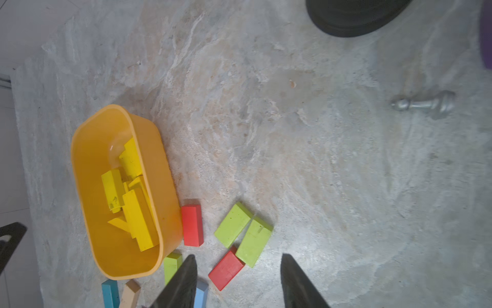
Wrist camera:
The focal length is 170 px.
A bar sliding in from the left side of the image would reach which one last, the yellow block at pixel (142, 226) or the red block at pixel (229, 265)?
The red block
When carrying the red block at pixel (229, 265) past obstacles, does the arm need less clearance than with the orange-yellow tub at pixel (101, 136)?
Yes
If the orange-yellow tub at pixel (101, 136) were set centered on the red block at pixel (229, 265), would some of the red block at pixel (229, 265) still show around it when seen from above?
No
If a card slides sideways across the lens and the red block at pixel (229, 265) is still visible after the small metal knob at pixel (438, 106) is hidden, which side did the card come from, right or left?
Right
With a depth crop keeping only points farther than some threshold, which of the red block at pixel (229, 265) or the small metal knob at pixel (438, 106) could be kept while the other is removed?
The red block
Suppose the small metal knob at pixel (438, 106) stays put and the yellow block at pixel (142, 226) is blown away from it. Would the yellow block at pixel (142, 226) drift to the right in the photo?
No
